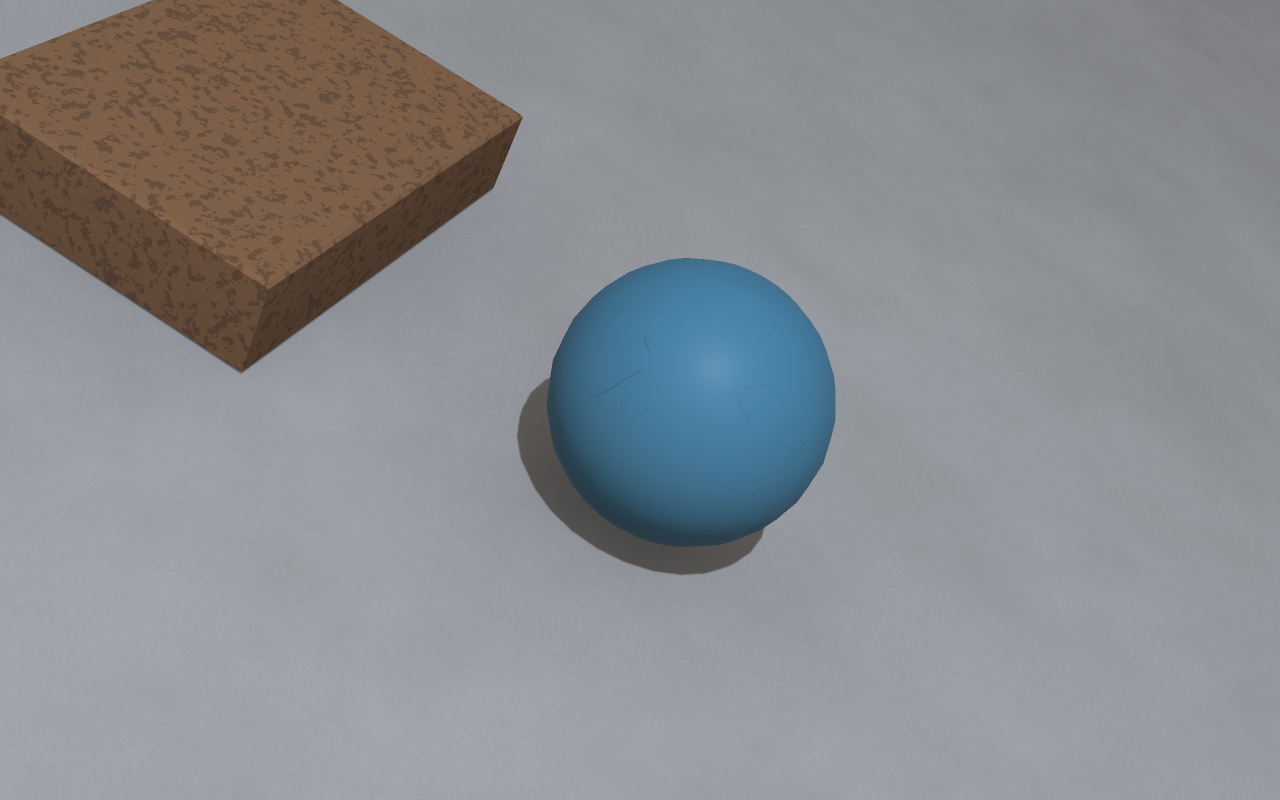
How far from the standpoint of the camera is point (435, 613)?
11.23 inches

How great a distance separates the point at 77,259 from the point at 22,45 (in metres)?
0.078

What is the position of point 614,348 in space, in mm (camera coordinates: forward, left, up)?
(292, 5, 9)

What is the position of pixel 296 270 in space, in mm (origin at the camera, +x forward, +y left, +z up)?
(306, 66, 25)

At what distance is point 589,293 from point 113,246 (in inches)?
4.52

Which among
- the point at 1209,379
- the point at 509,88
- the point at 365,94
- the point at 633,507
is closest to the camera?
the point at 633,507

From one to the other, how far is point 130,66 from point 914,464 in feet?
0.650

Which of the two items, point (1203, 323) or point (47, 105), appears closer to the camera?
point (47, 105)

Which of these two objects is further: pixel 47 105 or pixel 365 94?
pixel 365 94

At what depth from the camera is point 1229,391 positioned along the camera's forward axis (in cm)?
47.5

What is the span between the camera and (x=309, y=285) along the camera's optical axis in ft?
1.040

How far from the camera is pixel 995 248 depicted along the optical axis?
484 mm

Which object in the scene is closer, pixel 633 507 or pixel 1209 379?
pixel 633 507

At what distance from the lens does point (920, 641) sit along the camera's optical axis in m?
0.333

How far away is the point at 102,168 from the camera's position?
30.4 centimetres

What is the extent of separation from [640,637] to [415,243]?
0.376 ft

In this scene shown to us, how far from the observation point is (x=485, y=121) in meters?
0.373

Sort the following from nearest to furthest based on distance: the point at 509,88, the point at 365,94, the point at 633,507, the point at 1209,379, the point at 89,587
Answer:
the point at 89,587, the point at 633,507, the point at 365,94, the point at 509,88, the point at 1209,379

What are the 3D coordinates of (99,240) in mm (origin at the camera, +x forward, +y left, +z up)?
(310, 105, 31)

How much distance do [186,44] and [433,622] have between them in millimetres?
147

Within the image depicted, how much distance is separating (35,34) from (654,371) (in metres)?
0.182

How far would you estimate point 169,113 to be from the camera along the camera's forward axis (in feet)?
1.068

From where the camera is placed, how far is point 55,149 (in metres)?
0.304
